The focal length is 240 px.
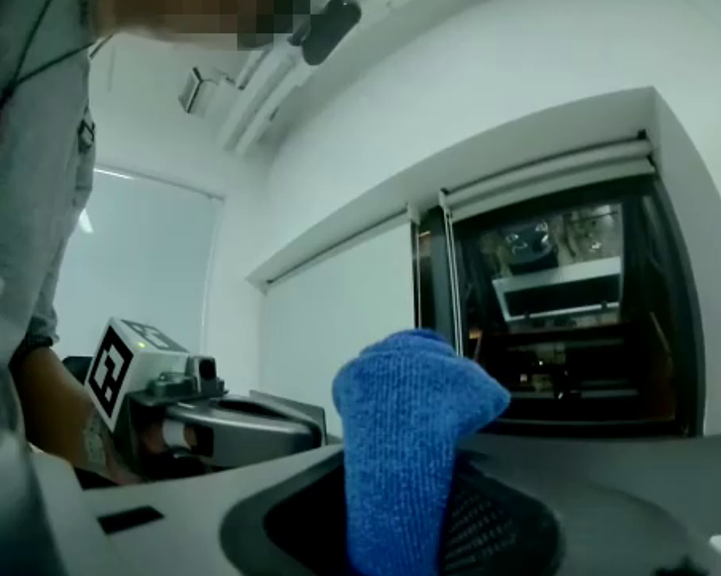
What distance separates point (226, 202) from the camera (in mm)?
1727

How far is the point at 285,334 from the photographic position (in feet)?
4.684

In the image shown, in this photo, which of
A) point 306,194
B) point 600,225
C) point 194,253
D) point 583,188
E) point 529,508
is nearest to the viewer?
point 529,508

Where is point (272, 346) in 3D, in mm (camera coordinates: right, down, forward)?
(-584, 369, 1528)

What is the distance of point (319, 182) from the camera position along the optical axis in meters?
1.205

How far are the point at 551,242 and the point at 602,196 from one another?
10.90 inches

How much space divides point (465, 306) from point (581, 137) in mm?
655

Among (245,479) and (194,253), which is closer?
(245,479)

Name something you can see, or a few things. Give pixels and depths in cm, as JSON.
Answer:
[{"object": "cloth", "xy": [400, 395], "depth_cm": 7.0}]

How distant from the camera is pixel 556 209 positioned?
2.192 ft

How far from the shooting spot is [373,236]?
1.053 meters

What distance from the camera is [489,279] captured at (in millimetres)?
986

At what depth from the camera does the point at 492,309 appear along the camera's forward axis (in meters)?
0.957

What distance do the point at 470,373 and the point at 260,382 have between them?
5.914 feet

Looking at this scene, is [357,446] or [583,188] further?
[583,188]

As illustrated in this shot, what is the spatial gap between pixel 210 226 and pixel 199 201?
211 millimetres

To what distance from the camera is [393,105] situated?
0.926m

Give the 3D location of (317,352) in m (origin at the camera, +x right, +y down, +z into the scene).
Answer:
(-0.217, 0.313, 1.156)
